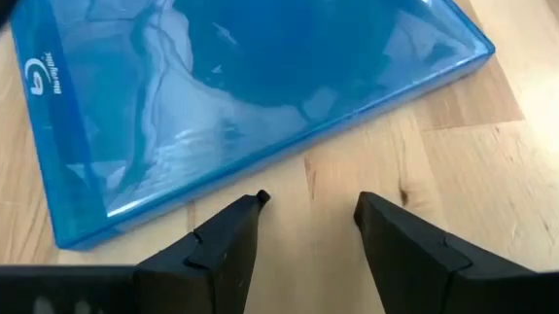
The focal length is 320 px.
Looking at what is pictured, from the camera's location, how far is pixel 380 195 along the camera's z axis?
0.110 meters

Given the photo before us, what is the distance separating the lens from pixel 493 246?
4.04 inches

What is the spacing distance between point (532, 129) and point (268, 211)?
0.103m

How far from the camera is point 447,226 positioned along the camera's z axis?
0.105 meters

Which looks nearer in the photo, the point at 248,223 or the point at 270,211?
the point at 248,223

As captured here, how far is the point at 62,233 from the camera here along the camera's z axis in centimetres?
10.2

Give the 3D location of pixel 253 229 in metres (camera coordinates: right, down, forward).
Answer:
(-0.008, 0.021, 0.092)

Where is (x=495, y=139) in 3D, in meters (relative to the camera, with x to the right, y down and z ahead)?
(0.081, -0.007, 0.116)

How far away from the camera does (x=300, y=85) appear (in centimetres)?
11.8

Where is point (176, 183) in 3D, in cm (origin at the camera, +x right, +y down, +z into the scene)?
(-3.5, 0.9, 10.7)

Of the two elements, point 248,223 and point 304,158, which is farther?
point 304,158

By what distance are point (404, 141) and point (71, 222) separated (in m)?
0.119

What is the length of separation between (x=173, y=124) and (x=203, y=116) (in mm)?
11

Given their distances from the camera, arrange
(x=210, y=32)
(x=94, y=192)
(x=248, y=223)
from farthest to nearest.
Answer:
1. (x=210, y=32)
2. (x=94, y=192)
3. (x=248, y=223)

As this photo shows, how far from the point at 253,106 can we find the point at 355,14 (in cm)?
6.0

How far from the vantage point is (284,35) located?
0.416ft

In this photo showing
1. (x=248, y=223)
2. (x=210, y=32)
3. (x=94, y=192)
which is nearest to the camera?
(x=248, y=223)

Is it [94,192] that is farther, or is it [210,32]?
[210,32]

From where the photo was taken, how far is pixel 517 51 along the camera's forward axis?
0.129 m

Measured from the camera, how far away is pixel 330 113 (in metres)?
0.113

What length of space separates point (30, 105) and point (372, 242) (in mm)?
133

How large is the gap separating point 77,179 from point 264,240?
69mm

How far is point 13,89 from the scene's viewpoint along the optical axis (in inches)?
5.13
